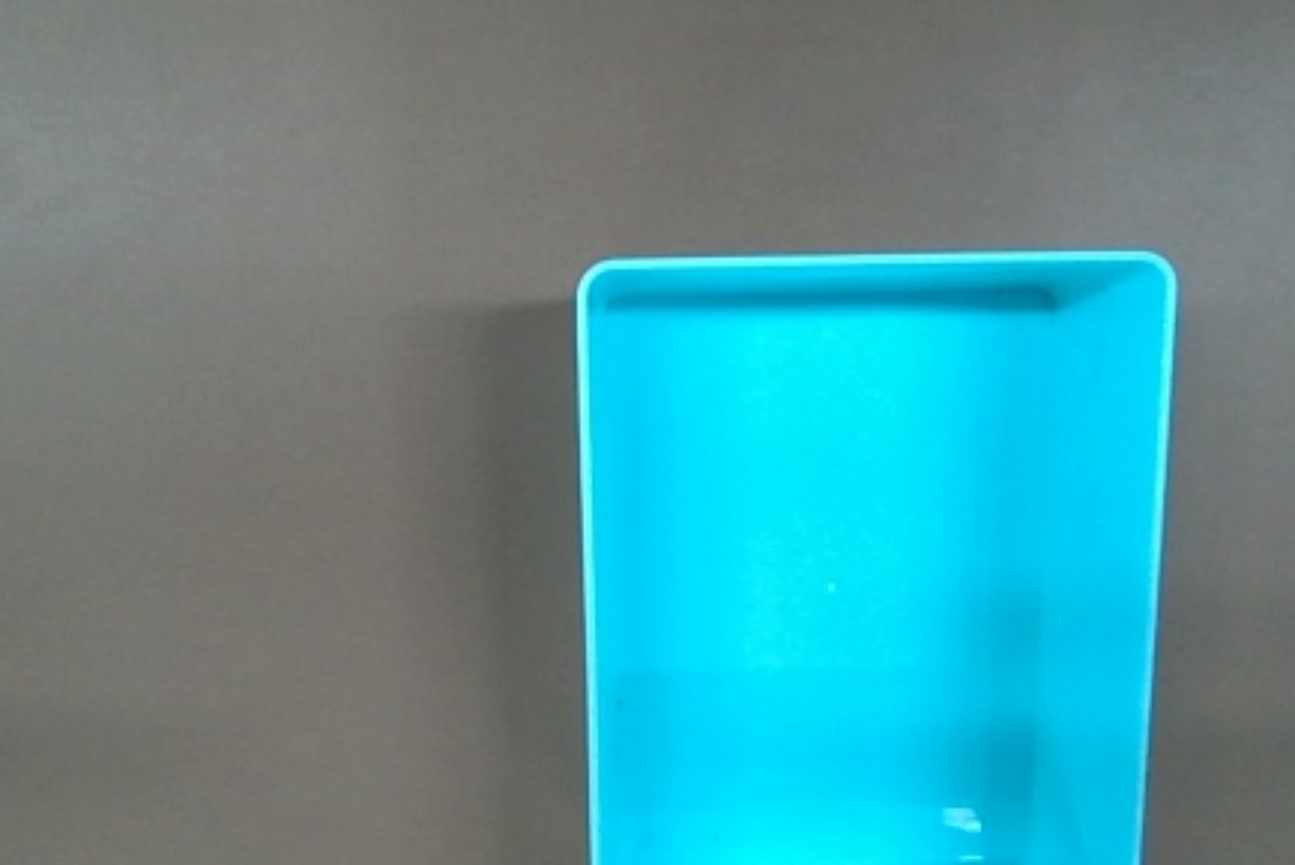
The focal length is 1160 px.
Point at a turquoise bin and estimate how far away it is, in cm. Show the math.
Location: (877, 474)
Endpoints: (588, 629), (1153, 621)
Size in pixels = sqrt((1153 - 588)^2 + (629 - 621)^2) = 565 px
Real size ≈ 25.2 cm
Depth = focal length * real size / size in pixels = 1160 * 25.2 / 565 = 51.7 cm
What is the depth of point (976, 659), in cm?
56.8
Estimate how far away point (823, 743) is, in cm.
57.6
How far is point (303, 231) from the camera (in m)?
0.54
